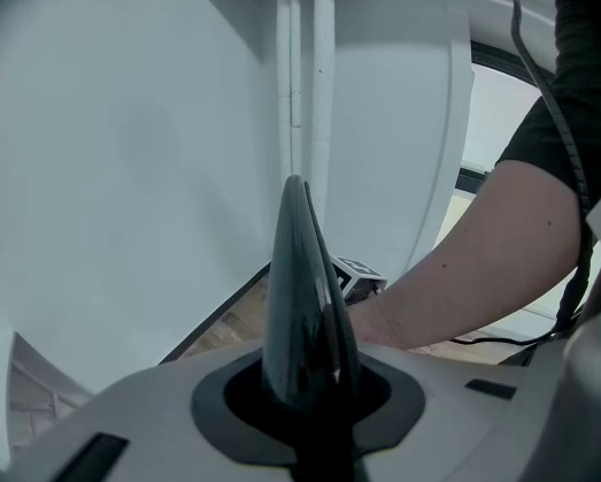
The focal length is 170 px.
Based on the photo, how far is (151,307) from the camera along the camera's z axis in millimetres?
674

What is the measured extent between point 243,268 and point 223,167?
0.700 metres

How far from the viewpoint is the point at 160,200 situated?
646mm

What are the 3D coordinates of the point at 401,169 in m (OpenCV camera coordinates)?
(0.526, -0.380, 0.803)

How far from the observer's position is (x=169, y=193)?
67.8 cm

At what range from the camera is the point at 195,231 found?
847mm

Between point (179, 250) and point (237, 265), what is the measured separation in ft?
1.456

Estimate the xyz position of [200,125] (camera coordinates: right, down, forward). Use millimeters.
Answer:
(-485, -566, 702)

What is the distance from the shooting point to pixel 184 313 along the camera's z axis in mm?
857

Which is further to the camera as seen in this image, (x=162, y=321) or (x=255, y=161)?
(x=255, y=161)

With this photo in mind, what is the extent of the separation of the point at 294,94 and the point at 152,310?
4.091ft

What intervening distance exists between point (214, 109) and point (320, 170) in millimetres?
636

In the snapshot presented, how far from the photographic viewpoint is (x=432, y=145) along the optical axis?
67.4cm

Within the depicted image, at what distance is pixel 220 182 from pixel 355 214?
81.5 centimetres

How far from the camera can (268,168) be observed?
109.6cm

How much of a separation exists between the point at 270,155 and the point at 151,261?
895 millimetres

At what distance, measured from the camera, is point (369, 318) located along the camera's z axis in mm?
174

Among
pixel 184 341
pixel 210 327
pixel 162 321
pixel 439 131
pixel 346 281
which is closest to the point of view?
pixel 346 281

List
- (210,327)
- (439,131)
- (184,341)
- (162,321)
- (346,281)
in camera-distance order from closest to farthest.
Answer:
(346,281)
(439,131)
(162,321)
(184,341)
(210,327)

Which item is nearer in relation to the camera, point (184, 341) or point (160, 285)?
point (160, 285)

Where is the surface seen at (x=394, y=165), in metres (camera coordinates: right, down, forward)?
(0.489, -0.403, 0.808)

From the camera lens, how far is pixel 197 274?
90.2 cm

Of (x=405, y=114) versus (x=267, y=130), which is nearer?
(x=405, y=114)
